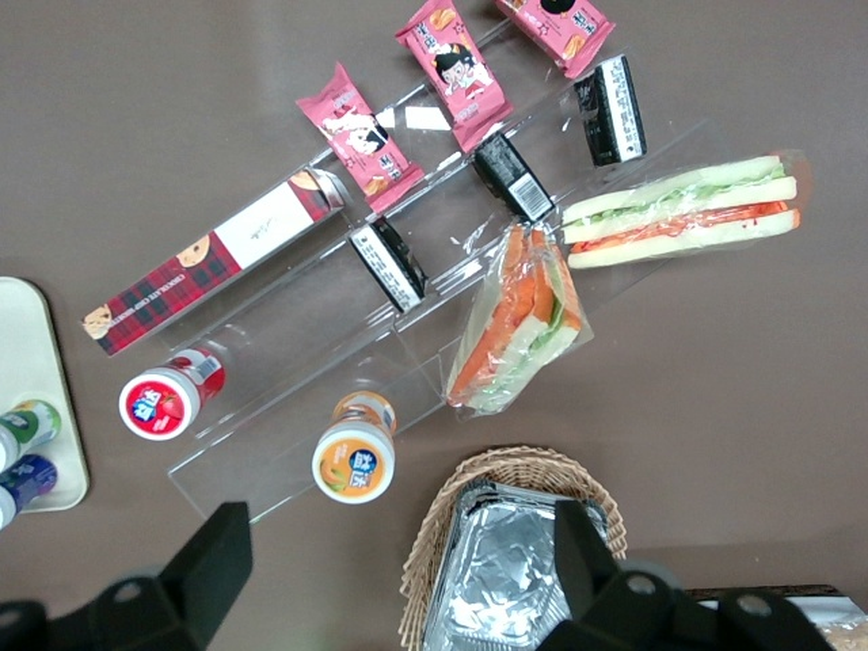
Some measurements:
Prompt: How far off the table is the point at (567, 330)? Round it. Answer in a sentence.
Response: Relative to the table, the height of the point at (567, 330) is 25 centimetres.

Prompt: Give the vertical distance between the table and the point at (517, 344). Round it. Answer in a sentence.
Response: The point at (517, 344) is 23 centimetres above the table.

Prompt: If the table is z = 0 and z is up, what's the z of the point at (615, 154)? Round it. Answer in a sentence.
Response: The point at (615, 154) is 13 centimetres above the table.

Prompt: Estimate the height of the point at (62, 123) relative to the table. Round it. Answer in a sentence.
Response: Relative to the table, the height of the point at (62, 123) is 0 centimetres.

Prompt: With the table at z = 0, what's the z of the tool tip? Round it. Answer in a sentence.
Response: To bring its tips level with the table, the hand must descend 42 centimetres.

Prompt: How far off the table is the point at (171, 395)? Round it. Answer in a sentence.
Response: The point at (171, 395) is 17 centimetres above the table.

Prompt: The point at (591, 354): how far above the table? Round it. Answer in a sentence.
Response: Relative to the table, the height of the point at (591, 354) is 0 centimetres.

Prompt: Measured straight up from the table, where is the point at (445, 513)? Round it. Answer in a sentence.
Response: Relative to the table, the height of the point at (445, 513) is 4 centimetres.

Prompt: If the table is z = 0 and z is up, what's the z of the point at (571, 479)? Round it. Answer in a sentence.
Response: Measured up from the table, the point at (571, 479) is at 4 centimetres.

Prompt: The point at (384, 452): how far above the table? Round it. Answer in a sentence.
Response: Measured up from the table, the point at (384, 452) is at 23 centimetres.

